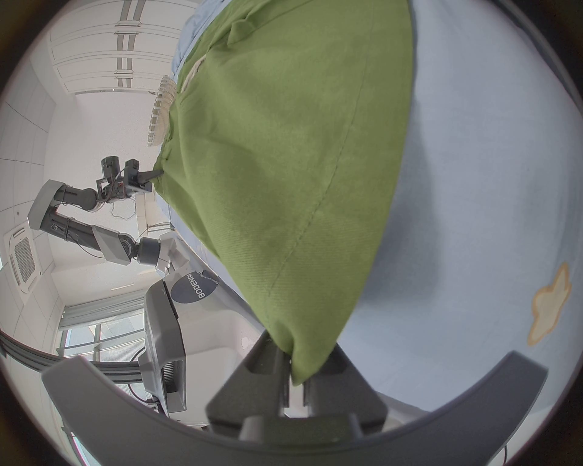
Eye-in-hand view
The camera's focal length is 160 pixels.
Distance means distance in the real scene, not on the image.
Straight-line distance, pixel (393, 270) to pixel (169, 311): 0.237 meters.
Pixel (169, 311) has a depth from the camera of 0.157 meters.
Pixel (393, 270) appears at a camera distance of 0.061 meters.
Of pixel (367, 369) and pixel (170, 314), the one farther from the camera is pixel (170, 314).
Looking through the camera, pixel (397, 330) is about 0.060 meters away.
